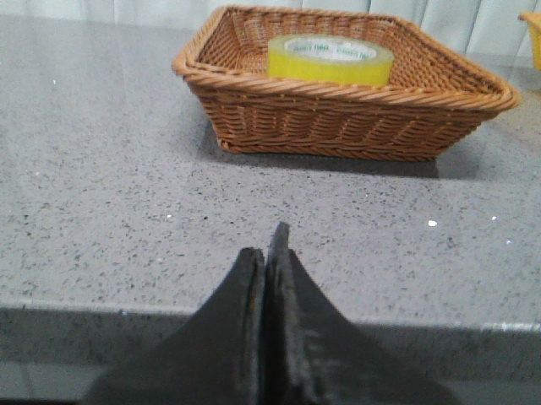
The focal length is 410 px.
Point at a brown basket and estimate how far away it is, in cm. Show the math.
Location: (339, 127)
Opposite edges: (181, 76), (518, 93)
Size in the image = √((518 − 181)² + (93 − 76)²) = 337 px
Actual size ≈ 22.7 cm
Distance = focal length × actual size ÷ size in the image = 410 × 22.7 ÷ 337 = 27.6 cm
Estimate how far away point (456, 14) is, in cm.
73.4
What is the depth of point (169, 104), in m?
0.398
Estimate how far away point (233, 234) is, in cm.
23.1
